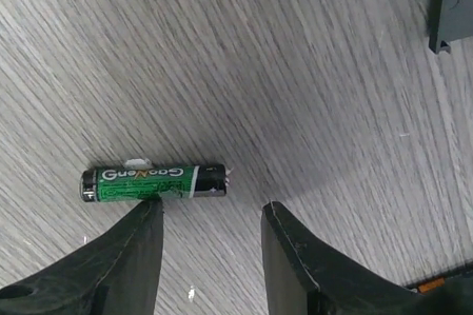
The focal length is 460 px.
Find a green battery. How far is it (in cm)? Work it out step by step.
Location: (178, 182)
Opposite edges: (80, 185), (225, 181)
Size in the image = √((225 − 80)² + (185 − 181)²) = 145 px
True size ≈ 4.5 cm
Depth = focal length × true size / size in the image = 460 × 4.5 / 145 = 14.3 cm
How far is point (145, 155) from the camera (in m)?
0.139
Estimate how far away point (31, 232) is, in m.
0.153
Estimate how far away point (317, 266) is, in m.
0.087
